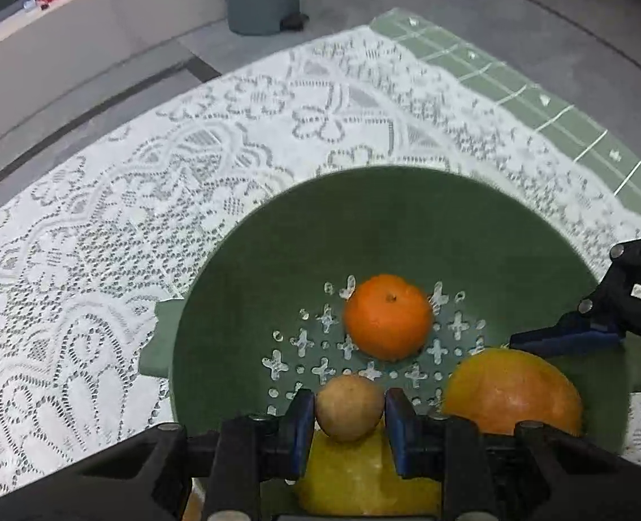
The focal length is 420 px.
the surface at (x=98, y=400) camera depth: 22.4cm.
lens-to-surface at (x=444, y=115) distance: 36.3cm.
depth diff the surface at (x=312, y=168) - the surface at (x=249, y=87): -6.3cm.
